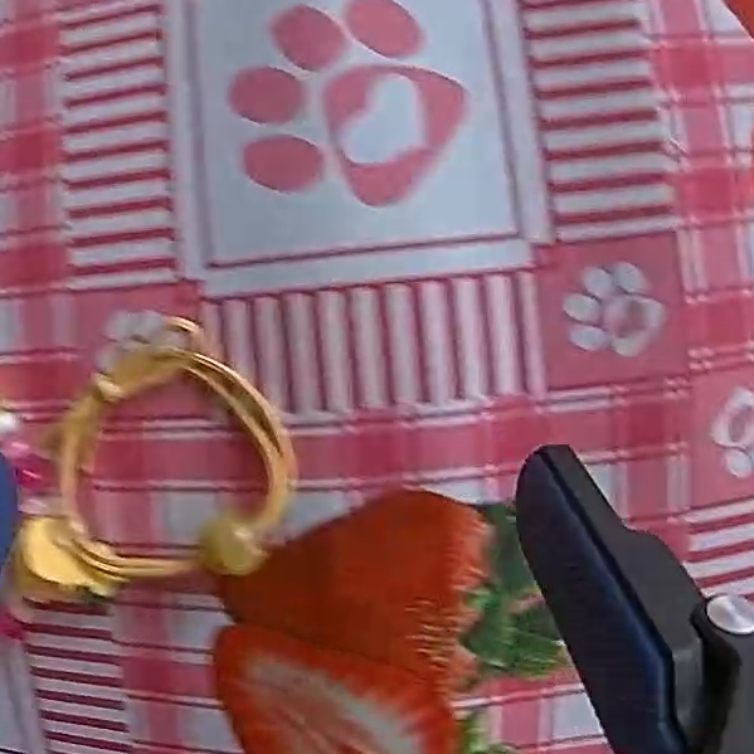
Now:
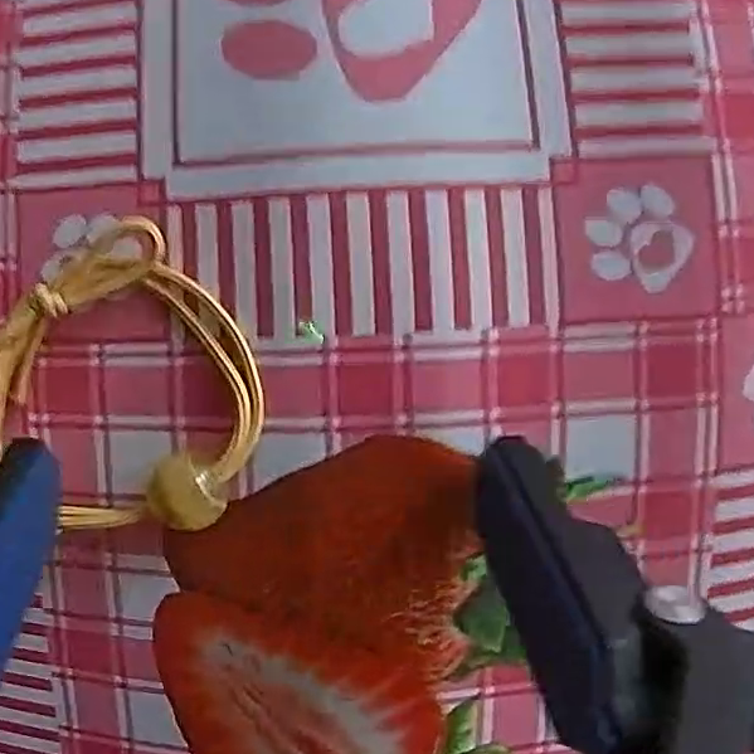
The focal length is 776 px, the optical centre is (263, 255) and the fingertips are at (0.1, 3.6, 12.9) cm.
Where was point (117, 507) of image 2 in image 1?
[174, 557]
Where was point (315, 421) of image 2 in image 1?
[338, 481]
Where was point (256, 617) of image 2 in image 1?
[296, 643]
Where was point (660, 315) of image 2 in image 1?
[633, 377]
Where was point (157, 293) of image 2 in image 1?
[199, 379]
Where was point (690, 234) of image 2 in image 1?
[660, 304]
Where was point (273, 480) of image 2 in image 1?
[306, 530]
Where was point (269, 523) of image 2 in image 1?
[303, 566]
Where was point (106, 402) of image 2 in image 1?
[159, 469]
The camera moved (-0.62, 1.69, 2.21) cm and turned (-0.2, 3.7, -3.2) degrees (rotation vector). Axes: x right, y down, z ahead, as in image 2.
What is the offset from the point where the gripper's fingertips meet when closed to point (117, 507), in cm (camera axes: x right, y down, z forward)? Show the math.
Match in image 1: (174, 557)
Lens distortion: too large to triangulate
Estimated depth ≈ 12.5 cm
Right of the camera ≈ -2.5 cm
Down from the camera ≈ 4.3 cm
Offset = (right, down, depth) − fingertips = (-2.5, 4.3, 12.5) − (0.1, 3.6, 12.9) = (-2.6, 0.7, -0.4) cm
Between the fingers? maybe
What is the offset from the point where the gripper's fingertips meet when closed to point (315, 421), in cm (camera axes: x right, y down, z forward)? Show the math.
Match in image 1: (338, 481)
Lens distortion: too large to triangulate
Estimated depth ≈ 12.9 cm
Right of the camera = (x − centre x) × depth / focal length = (315 − 263) × 12.9 / 776 = 0.9 cm
Down from the camera = (y − centre y) × depth / focal length = (421 − 255) × 12.9 / 776 = 2.8 cm
Offset = (right, down, depth) − fingertips = (0.9, 2.8, 12.9) − (0.1, 3.6, 12.9) = (0.8, -0.8, 0.0) cm
Between the fingers? yes
